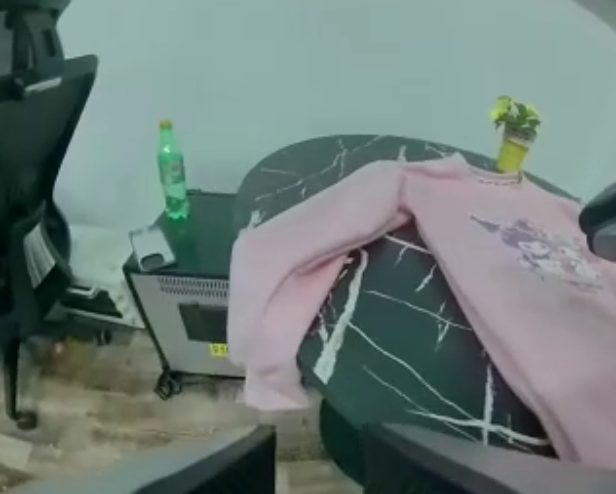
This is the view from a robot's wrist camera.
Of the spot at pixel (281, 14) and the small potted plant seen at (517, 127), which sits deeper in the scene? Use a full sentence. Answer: When the spot at pixel (281, 14) and the small potted plant seen at (517, 127) are compared by camera distance, the farther is the spot at pixel (281, 14).
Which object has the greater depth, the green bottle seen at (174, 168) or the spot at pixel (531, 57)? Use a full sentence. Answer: As for the green bottle seen at (174, 168) and the spot at pixel (531, 57), the farther away is the spot at pixel (531, 57).
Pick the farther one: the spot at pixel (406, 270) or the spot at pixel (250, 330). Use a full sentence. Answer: Looking at the spot at pixel (406, 270) and the spot at pixel (250, 330), the one further back is the spot at pixel (406, 270).
